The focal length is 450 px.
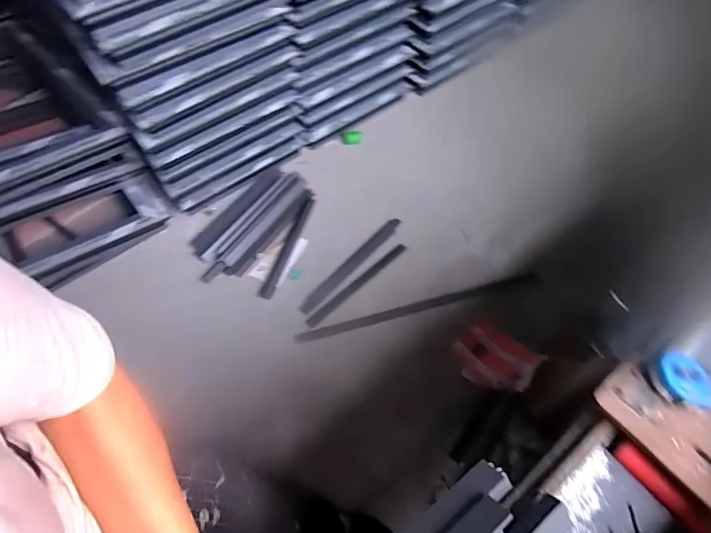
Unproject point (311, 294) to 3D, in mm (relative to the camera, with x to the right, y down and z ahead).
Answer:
(-149, 95, 1520)

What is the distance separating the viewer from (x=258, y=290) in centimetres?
153.2

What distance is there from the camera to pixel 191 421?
51.69 inches

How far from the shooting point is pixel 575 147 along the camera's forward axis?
160.6 centimetres

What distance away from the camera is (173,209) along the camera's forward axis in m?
1.61

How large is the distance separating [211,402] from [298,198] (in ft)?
2.55

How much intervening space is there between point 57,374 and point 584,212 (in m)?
1.54

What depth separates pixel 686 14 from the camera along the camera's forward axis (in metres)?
1.53

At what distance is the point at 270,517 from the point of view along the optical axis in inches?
45.87

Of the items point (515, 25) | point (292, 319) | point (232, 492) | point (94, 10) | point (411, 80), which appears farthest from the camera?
point (515, 25)

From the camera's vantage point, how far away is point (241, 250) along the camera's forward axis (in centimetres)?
158.1

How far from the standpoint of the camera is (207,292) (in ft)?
4.99

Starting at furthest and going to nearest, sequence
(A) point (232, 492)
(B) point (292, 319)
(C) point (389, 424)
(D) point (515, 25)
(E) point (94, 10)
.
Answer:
1. (D) point (515, 25)
2. (B) point (292, 319)
3. (C) point (389, 424)
4. (A) point (232, 492)
5. (E) point (94, 10)

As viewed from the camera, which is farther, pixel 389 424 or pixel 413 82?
pixel 413 82

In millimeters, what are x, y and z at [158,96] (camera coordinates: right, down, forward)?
(-543, -468, 1246)

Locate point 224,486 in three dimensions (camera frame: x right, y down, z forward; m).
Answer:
(-0.350, 0.586, 1.203)

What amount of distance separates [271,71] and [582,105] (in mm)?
1117

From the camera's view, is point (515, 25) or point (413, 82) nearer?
point (413, 82)

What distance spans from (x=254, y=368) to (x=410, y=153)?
1011 mm

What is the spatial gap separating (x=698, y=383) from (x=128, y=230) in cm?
148.7

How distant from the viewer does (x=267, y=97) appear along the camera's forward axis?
1.48m

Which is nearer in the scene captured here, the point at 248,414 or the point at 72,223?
the point at 248,414

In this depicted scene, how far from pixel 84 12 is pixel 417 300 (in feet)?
3.87
